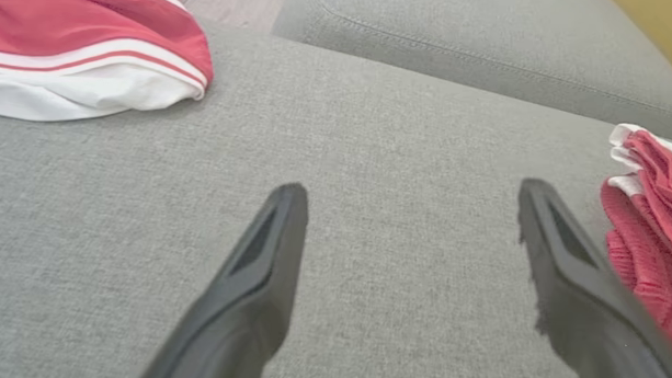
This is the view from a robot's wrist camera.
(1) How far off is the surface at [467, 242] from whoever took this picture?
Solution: 26.6 centimeters
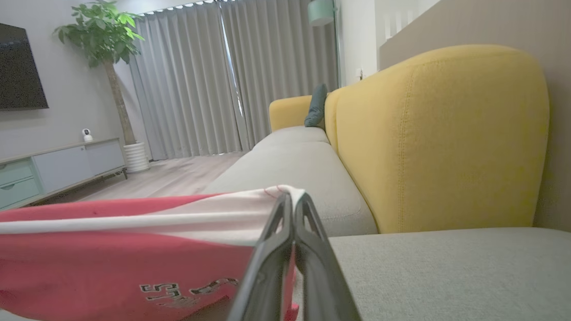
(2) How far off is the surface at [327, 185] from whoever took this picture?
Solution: 75.8 centimeters
